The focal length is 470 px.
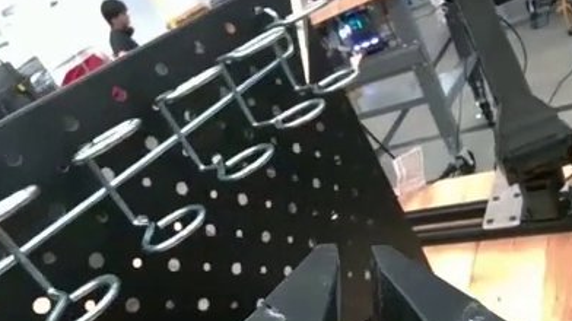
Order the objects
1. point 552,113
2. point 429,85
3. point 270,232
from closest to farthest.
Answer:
point 270,232
point 552,113
point 429,85

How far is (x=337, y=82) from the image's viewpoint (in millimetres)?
282

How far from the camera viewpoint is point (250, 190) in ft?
0.84

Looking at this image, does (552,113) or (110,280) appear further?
(552,113)

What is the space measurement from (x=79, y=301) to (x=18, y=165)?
0.191 feet

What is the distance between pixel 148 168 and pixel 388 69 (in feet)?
6.54

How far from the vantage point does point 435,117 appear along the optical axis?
2223 millimetres

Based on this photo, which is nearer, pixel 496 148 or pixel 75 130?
pixel 75 130

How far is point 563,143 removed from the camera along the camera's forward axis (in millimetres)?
547

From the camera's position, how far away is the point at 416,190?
0.86 m

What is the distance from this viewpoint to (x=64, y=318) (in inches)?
7.29

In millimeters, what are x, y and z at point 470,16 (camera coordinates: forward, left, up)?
(572, -225, 175)

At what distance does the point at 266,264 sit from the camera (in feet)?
0.84

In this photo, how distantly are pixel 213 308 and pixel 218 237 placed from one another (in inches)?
1.38

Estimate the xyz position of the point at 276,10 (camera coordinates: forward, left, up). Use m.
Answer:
(0.293, 0.005, 0.090)

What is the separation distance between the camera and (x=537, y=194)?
59.4 cm

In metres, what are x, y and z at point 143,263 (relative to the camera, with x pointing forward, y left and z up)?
(0.212, 0.063, -0.046)

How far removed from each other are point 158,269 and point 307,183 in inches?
4.15

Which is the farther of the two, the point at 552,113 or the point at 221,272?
the point at 552,113

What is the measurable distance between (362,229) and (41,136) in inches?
7.70

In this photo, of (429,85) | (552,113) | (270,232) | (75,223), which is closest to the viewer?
(75,223)

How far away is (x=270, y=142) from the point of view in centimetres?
26.9

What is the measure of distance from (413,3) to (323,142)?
6.485 ft
